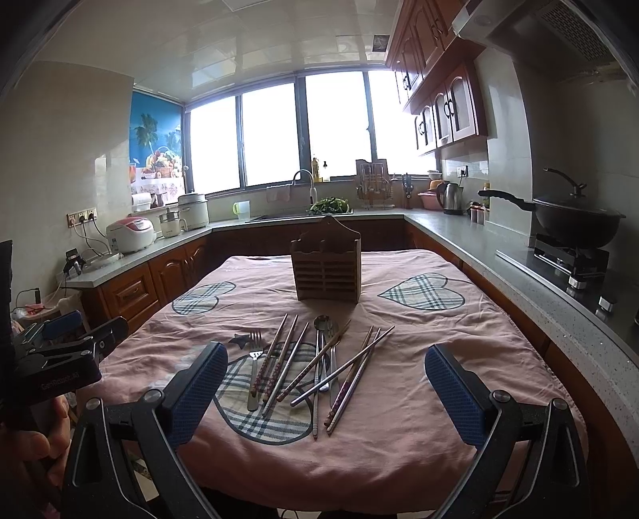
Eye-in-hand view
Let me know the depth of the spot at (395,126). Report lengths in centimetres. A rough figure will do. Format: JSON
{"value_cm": 202}
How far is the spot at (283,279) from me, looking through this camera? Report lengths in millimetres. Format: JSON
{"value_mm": 701}
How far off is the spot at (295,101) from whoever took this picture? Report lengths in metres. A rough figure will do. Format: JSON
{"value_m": 2.01}
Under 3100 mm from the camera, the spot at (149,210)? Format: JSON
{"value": true}
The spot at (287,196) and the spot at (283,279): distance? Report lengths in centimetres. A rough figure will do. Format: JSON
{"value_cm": 162}
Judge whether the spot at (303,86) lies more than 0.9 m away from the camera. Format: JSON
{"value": true}
